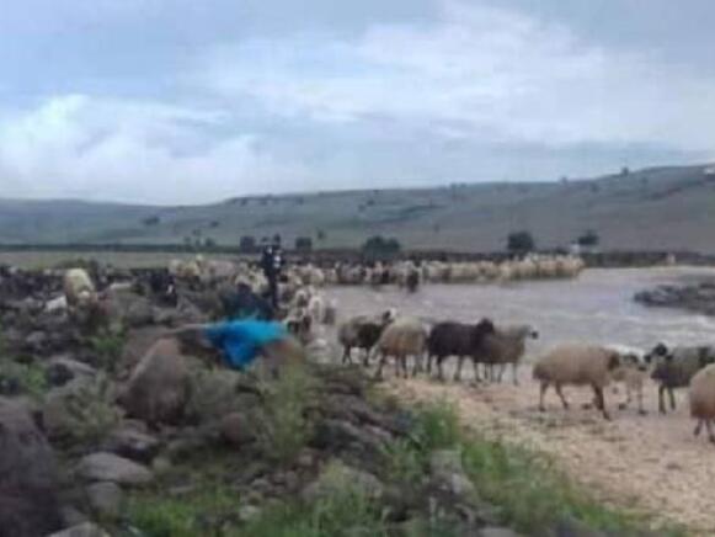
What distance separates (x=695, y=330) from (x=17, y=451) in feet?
93.8

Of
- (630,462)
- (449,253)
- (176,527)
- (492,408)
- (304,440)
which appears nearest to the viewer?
(176,527)

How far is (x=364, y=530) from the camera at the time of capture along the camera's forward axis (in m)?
8.99

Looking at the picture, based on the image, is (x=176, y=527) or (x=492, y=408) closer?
(x=176, y=527)

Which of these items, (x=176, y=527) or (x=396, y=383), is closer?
(x=176, y=527)

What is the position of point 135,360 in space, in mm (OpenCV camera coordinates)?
(-2258, 935, 14967)

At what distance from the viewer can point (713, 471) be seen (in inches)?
585

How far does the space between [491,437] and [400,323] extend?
8047mm

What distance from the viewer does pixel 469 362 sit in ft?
83.9

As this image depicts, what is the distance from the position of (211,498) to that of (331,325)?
21939 mm

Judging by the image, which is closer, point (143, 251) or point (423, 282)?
point (423, 282)

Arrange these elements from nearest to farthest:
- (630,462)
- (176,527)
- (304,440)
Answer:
1. (176,527)
2. (304,440)
3. (630,462)

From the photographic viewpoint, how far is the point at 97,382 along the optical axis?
1275 cm

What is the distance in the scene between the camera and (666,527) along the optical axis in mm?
11688

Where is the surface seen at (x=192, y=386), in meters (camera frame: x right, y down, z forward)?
(-1.41, 1.01, 12.60)

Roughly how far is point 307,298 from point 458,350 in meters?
10.9

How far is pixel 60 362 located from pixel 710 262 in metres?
64.9

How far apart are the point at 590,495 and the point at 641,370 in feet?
25.7

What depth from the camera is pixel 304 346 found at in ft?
60.6

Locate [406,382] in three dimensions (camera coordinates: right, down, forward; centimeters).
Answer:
(70, 163, 2106)

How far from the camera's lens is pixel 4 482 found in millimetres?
9077

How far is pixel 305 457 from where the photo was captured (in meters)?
11.0

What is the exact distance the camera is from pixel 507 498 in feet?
34.1
